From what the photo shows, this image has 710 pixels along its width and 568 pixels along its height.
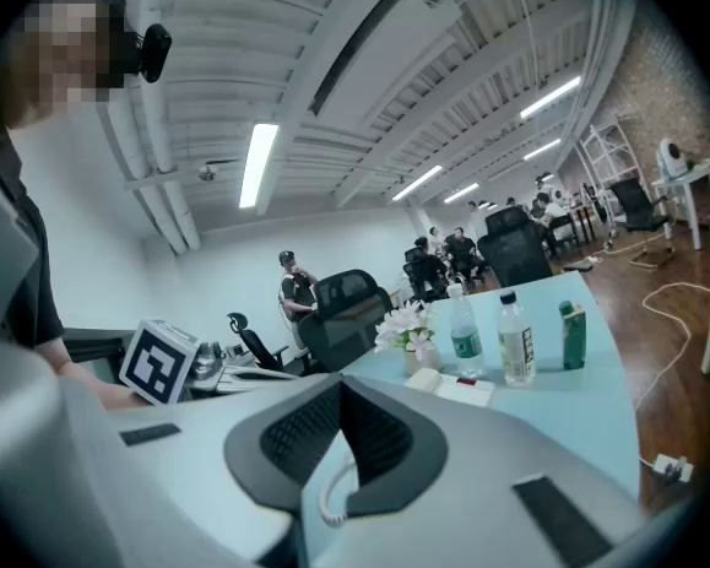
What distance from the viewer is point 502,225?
1070 mm

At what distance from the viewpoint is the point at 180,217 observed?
150.0cm

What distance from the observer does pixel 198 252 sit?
2216mm

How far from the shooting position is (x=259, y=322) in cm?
252.0

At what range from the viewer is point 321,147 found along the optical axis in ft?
7.206

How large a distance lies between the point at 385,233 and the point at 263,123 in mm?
3340

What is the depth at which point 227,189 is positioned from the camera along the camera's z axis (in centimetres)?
216.4

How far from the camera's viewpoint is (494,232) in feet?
3.616

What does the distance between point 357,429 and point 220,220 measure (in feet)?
10.862

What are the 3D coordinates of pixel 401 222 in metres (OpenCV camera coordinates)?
(1.175, -1.529, 4.459)

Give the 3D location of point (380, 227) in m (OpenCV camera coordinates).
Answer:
(0.581, -1.257, 4.023)

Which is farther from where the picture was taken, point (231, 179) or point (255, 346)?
point (231, 179)

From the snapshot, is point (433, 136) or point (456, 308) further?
point (433, 136)

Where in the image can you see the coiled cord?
[331,518]

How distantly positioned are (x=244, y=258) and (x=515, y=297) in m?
3.051

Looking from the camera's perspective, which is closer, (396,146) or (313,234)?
(396,146)

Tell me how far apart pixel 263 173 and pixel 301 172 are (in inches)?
43.71

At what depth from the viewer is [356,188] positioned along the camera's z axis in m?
3.064
